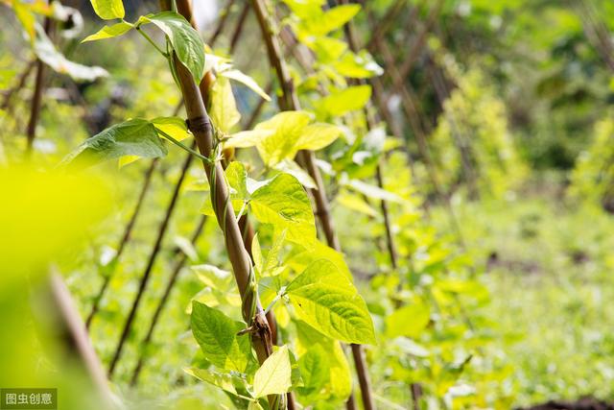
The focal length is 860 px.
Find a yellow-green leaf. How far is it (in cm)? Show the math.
Location: (331, 303)
Opposite edges: (299, 275), (374, 343)
Size in pixels = √((374 − 299)² + (343 − 275)²) = 101 px
Real size ≈ 10.3 cm
Distance from the camera = focal length × real size ÷ size in pixels = 860 × 10.3 ÷ 101 = 87.7 cm
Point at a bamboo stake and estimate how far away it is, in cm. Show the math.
Location: (150, 266)
Opposite edges: (109, 377), (190, 155)
Size in pixels = √((190 − 109)² + (377 − 155)²) = 236 px
Real size ≈ 41.9 cm
Distance from the camera = focal length × real size ÷ size in pixels = 860 × 41.9 ÷ 236 = 152.7 cm
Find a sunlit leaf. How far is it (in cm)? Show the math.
Location: (118, 144)
Opposite edges: (62, 159), (156, 135)
Size in pixels = √((156 − 62)² + (159 − 135)²) = 97 px
Real size ≈ 9.2 cm
Distance from the camera = focal length × real size ÷ size in pixels = 860 × 9.2 ÷ 97 = 81.6 cm
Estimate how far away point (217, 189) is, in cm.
86.2
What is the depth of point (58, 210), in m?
0.549
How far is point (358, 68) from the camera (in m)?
1.191
